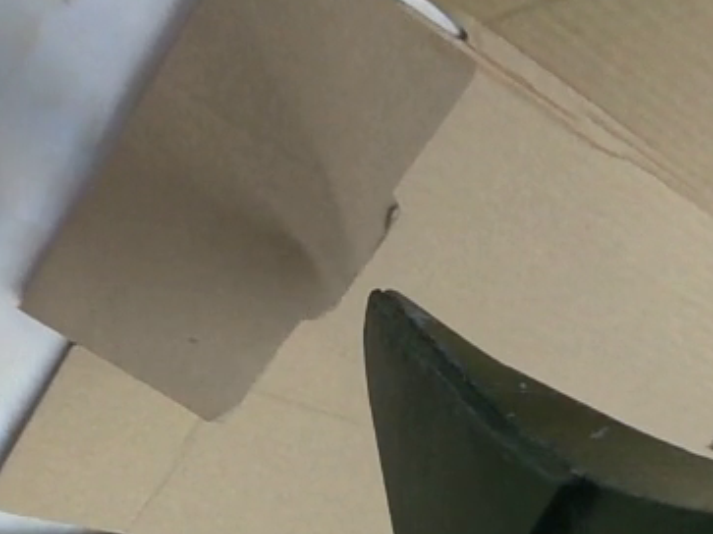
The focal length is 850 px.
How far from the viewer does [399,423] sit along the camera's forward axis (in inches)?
5.14

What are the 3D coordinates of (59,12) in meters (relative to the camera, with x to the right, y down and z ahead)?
(-0.051, -0.044, 0.138)

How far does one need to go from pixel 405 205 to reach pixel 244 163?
0.042 m

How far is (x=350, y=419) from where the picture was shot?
0.226 metres

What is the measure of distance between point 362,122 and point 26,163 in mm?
69

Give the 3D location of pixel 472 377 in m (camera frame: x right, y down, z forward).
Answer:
(0.014, 0.014, 0.115)

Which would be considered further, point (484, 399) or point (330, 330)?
point (330, 330)

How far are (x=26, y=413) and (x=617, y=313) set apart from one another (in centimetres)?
15.8

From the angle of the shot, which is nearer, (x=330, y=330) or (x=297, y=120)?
(x=297, y=120)

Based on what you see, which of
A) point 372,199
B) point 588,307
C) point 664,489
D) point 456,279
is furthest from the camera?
point 588,307

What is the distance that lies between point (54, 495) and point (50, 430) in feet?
0.067

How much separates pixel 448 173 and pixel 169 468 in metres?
0.097

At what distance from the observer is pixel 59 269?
0.165 metres

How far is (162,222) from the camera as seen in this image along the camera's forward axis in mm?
169

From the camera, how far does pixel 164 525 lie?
8.52 inches

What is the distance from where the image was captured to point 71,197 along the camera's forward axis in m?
0.158

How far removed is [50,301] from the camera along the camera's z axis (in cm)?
16.8

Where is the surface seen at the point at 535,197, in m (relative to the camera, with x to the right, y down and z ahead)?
(0.041, -0.017, 0.212)

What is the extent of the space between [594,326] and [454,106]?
8.8cm

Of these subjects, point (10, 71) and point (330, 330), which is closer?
point (10, 71)

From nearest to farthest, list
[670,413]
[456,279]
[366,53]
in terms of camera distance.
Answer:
[366,53]
[456,279]
[670,413]

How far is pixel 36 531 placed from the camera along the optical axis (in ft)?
0.651

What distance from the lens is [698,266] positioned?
253 millimetres
